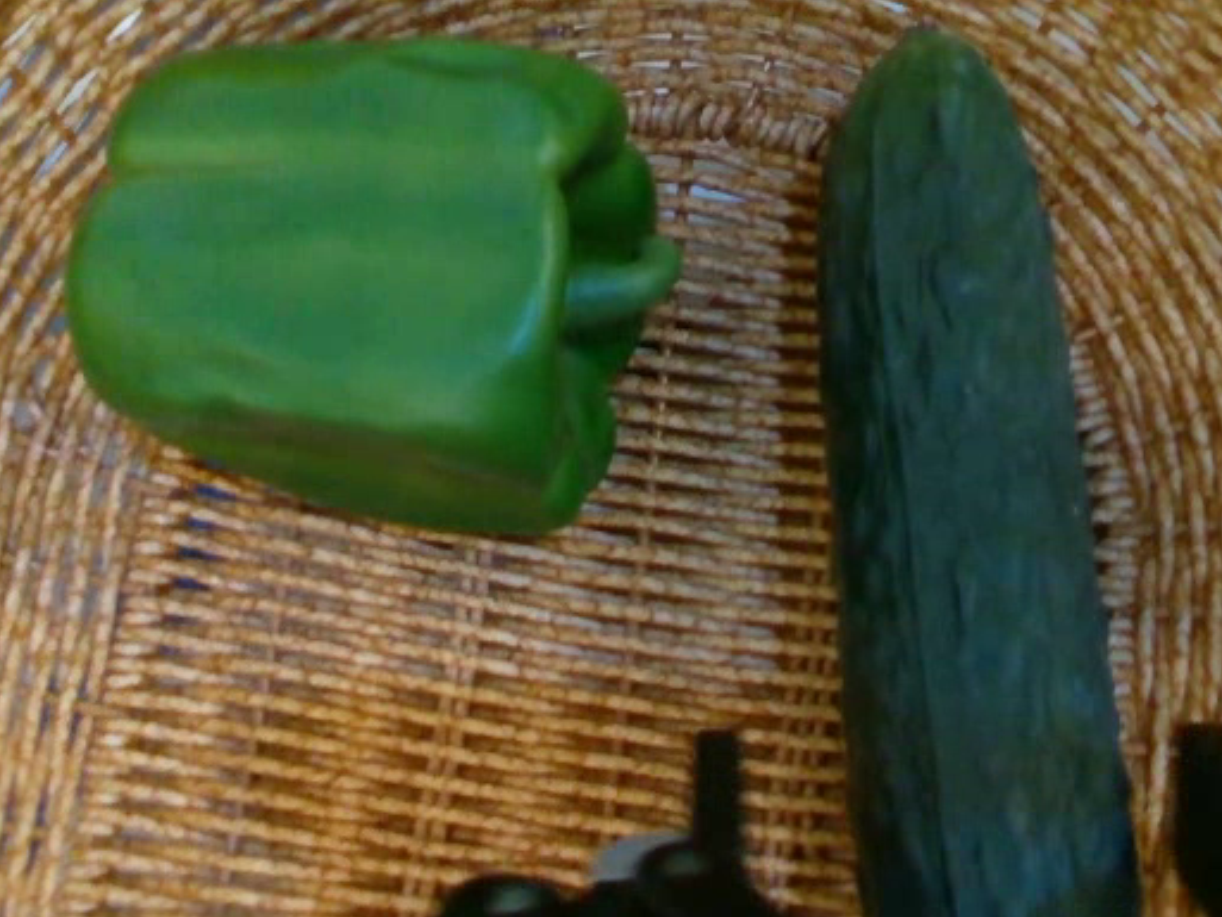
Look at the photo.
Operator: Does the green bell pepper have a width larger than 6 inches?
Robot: no
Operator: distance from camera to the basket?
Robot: 9.8 inches
